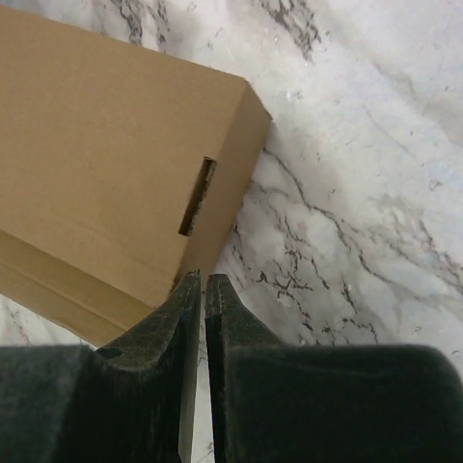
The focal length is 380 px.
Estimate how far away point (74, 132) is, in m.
0.15
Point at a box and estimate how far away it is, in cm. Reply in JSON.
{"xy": [83, 163], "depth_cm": 15.0}
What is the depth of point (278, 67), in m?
0.18
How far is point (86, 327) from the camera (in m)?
0.17
